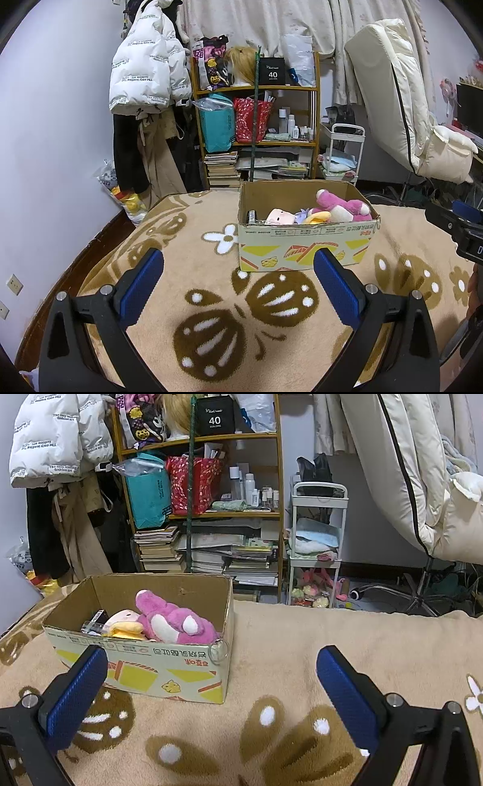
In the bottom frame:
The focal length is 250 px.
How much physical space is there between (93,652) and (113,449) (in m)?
1.073

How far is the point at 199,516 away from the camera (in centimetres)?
101.0

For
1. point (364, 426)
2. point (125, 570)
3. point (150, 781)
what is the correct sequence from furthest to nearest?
point (125, 570)
point (364, 426)
point (150, 781)

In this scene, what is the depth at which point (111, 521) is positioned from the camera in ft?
3.614

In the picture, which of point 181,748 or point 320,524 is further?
point 320,524

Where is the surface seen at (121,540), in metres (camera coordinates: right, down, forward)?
(-0.621, -0.253, 1.169)

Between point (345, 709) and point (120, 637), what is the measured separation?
236mm

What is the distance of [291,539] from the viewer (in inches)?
37.17

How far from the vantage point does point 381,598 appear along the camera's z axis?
111.6 cm

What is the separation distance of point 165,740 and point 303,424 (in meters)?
1.275

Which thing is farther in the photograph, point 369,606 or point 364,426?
point 369,606

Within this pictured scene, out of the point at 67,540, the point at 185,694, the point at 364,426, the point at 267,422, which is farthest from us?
the point at 67,540

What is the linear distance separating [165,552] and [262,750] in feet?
3.278

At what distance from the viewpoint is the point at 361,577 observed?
1328 millimetres

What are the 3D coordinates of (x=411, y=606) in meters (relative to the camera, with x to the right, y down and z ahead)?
(0.749, 0.083, 0.907)

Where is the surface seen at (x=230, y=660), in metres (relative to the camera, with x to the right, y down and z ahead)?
(-0.014, 0.102, 0.353)

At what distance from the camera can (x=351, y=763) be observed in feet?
0.711

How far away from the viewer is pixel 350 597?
118.3cm

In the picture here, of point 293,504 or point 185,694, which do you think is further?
point 293,504

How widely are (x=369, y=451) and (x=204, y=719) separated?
899 millimetres

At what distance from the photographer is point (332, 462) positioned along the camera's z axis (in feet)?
3.404

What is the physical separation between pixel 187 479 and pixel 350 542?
90.9 centimetres

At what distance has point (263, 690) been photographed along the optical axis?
0.319m
